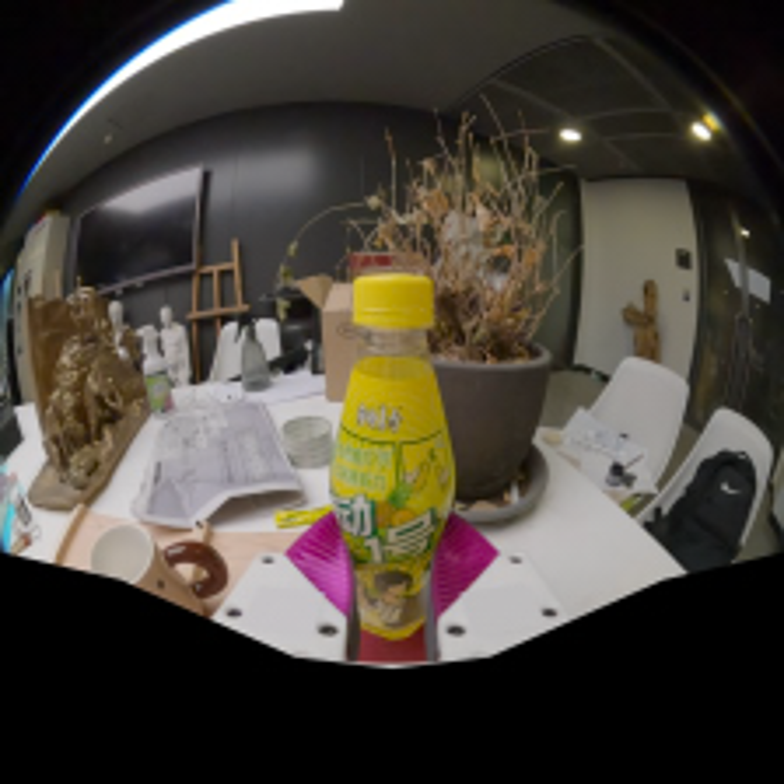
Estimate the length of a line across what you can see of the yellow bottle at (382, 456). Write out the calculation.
True size ≈ 4.1 cm
Endpoints: (334, 456), (449, 456)
Apparent size = 449 − 334 = 115 px
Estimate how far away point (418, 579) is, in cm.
12.4
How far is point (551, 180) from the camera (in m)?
2.560
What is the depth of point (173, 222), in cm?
157.6
